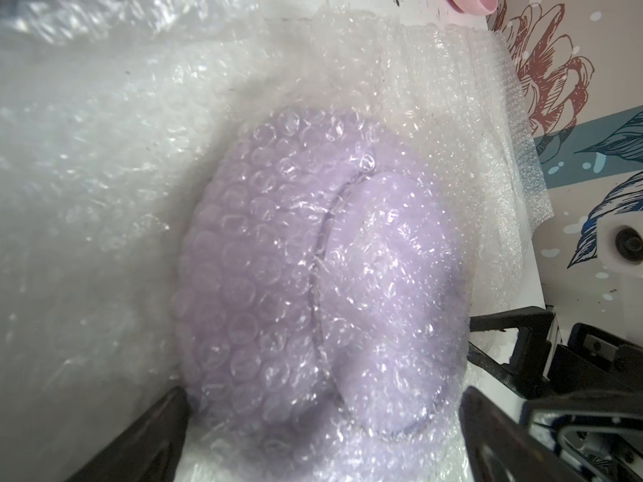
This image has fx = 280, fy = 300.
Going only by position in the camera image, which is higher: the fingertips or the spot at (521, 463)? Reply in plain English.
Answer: The fingertips are higher in the camera image.
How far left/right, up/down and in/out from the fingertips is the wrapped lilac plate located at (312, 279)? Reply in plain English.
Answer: To get to the wrapped lilac plate located at (312, 279): 0.3 cm to the left, 3.3 cm up and 1.9 cm forward.
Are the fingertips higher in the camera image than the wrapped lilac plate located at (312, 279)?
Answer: No.
